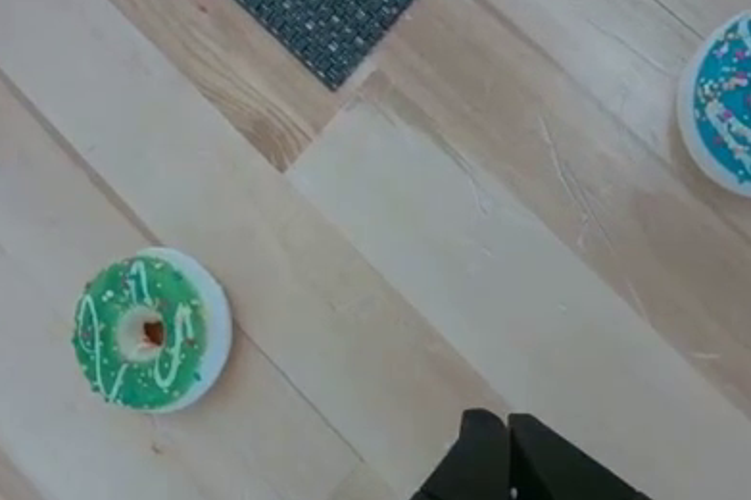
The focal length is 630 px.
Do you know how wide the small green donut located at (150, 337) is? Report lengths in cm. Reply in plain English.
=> It measures about 4.7 cm.
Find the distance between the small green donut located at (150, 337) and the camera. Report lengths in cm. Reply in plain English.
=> Roughly 18.9 cm from the viewpoint.
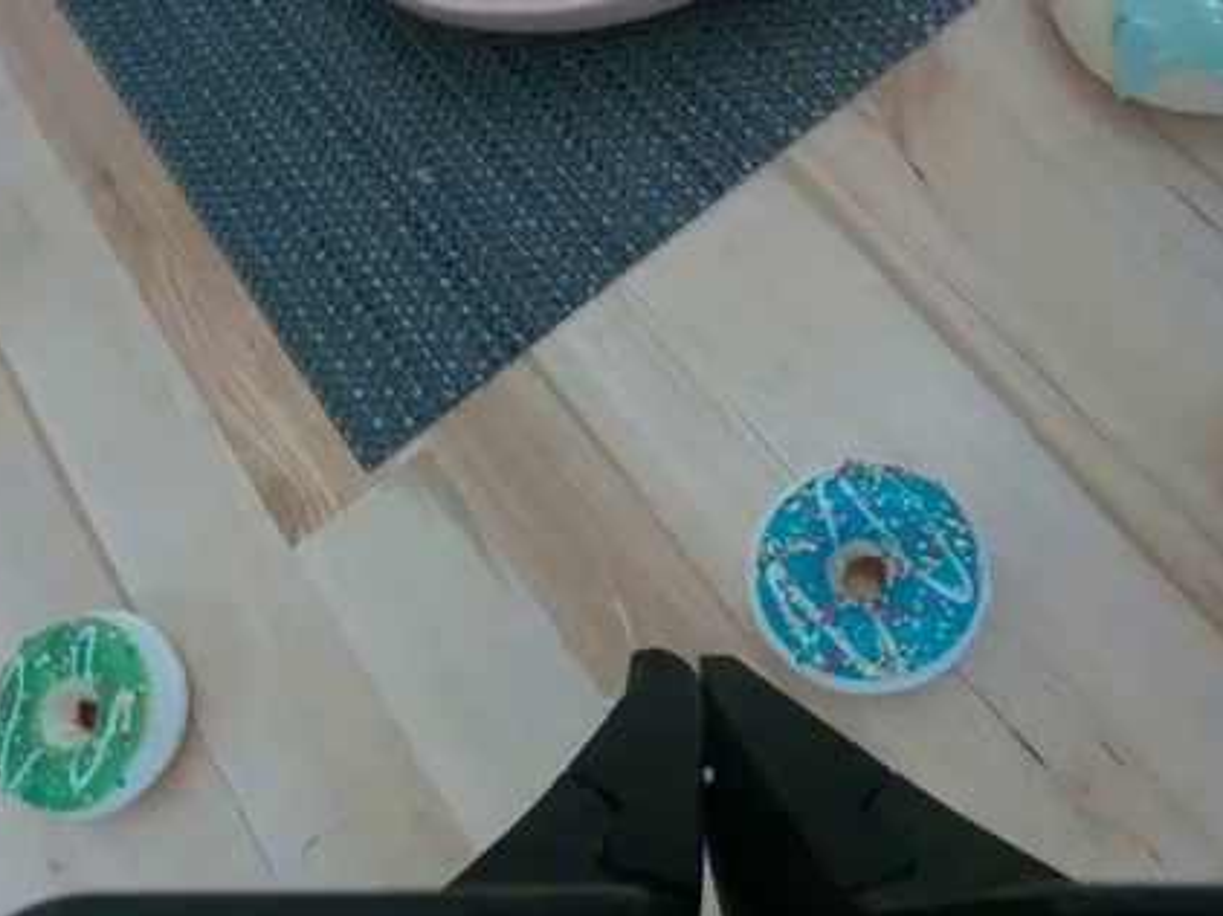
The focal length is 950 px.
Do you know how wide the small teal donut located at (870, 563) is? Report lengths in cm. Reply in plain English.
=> It measures about 4.7 cm.
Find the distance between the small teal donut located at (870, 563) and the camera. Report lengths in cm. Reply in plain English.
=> Roughly 19.9 cm from the viewpoint.
